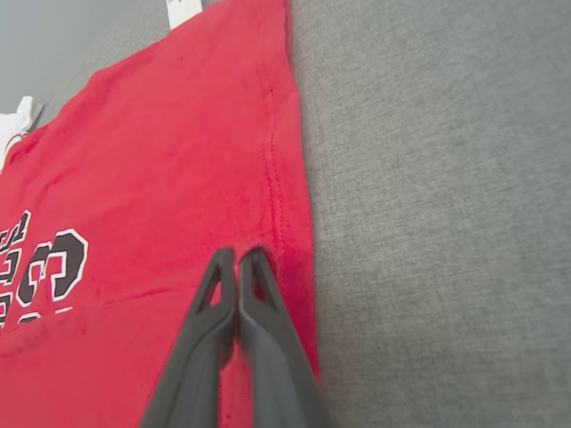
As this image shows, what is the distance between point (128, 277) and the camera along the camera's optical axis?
0.176 meters

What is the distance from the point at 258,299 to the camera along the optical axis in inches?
3.39

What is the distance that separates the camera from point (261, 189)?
157 millimetres

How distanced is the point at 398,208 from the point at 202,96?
119 mm

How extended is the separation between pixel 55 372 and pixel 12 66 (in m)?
0.682

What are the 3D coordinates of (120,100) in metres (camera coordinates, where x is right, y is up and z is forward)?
(-0.111, 0.076, 0.229)

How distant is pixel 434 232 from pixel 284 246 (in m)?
0.052

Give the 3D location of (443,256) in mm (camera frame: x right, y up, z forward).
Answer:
(48, -13, 121)

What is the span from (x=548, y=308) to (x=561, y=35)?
0.089 metres

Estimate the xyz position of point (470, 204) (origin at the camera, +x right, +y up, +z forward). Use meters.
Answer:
(0.057, 0.003, 0.122)

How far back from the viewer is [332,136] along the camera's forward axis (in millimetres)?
155

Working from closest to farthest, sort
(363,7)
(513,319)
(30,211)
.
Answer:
1. (513,319)
2. (363,7)
3. (30,211)

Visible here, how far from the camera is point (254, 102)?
6.91 inches

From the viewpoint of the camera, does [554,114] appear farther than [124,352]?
No

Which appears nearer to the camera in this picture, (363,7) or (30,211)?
(363,7)

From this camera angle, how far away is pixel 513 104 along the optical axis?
0.415 ft

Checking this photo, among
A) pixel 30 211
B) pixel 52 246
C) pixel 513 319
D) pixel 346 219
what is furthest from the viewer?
pixel 30 211

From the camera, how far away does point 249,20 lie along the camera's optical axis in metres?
0.194

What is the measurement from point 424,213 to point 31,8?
684 millimetres

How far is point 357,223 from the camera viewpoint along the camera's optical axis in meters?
0.137

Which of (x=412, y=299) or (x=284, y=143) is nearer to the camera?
(x=412, y=299)

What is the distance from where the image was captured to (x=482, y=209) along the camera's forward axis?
4.73 inches

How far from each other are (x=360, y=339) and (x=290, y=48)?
141 mm
